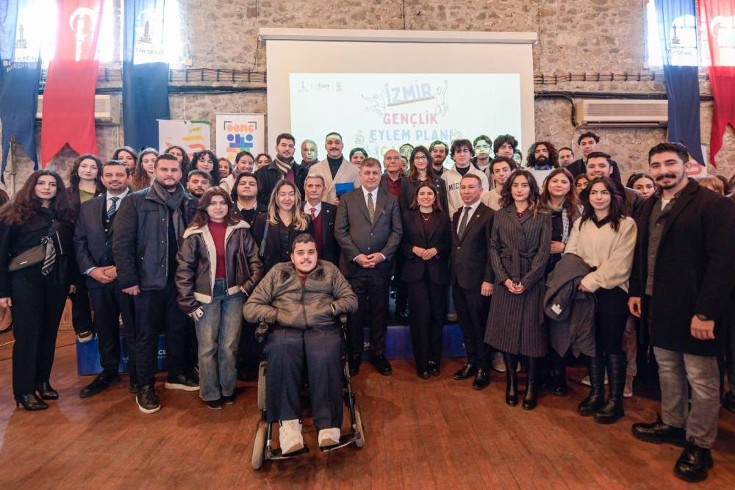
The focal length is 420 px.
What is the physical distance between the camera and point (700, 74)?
6.70 metres

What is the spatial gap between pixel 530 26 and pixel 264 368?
21.7ft

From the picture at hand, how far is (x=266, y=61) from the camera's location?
6.29 metres

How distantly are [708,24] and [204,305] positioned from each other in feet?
27.5

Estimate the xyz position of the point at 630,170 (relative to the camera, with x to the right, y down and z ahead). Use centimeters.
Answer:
(426, -120, 677)

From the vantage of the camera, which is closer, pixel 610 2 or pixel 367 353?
pixel 367 353

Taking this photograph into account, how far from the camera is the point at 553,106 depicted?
260 inches

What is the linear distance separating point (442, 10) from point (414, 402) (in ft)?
19.3

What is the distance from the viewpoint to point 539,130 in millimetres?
6621

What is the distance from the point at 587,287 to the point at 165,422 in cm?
275

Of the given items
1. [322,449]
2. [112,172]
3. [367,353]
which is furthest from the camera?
[367,353]

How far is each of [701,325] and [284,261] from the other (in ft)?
7.99

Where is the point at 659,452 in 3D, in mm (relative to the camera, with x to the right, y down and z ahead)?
(1569, 1117, 2250)

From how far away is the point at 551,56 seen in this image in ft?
21.6

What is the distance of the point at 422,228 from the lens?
328cm

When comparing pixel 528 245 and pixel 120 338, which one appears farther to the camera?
pixel 120 338

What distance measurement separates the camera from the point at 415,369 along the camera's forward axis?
136 inches

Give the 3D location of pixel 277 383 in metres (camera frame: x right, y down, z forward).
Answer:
(-0.49, 0.75, 2.26)

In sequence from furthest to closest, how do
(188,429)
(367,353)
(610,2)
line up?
1. (610,2)
2. (367,353)
3. (188,429)

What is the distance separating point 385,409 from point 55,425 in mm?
2080

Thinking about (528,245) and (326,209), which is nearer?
(528,245)

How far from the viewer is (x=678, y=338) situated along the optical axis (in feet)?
6.95

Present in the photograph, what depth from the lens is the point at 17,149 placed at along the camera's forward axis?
6277 millimetres
